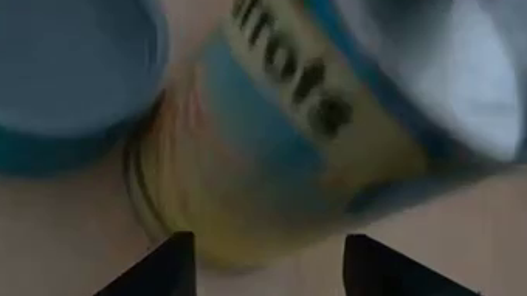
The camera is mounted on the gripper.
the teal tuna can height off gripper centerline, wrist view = up: 2 inches
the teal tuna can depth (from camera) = 5 inches
